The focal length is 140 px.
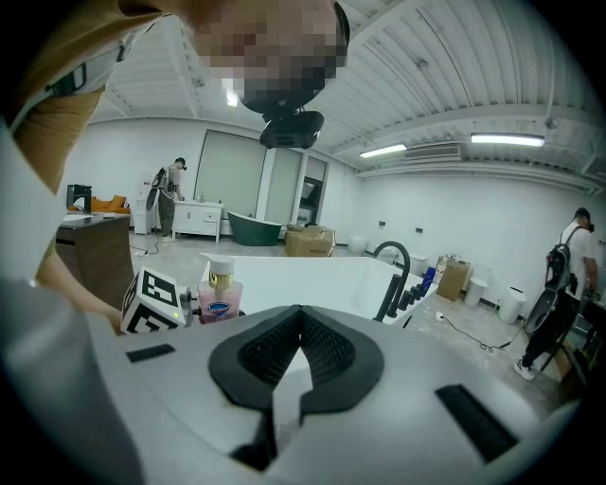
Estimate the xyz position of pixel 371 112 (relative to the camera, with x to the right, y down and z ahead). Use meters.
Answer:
(1.227, -2.213, 1.863)

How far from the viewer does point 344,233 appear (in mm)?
4781

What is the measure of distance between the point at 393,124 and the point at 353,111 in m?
0.81

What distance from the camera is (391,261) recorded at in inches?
127.53

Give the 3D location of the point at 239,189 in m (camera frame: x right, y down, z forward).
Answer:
(-1.576, -1.214, 3.317)

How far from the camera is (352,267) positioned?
4.031ft

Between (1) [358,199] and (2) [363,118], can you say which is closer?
(2) [363,118]

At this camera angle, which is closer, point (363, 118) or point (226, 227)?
point (363, 118)

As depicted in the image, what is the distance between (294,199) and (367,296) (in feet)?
11.01

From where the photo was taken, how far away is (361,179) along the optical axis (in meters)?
4.56

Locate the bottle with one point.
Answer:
(220, 296)

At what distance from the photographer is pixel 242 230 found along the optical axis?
9.569ft

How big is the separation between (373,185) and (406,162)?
1439 mm

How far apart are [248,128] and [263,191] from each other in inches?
67.50

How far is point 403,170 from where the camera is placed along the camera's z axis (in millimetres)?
3000

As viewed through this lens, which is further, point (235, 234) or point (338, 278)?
point (235, 234)

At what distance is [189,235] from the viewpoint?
290.6 centimetres

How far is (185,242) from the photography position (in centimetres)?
238.7
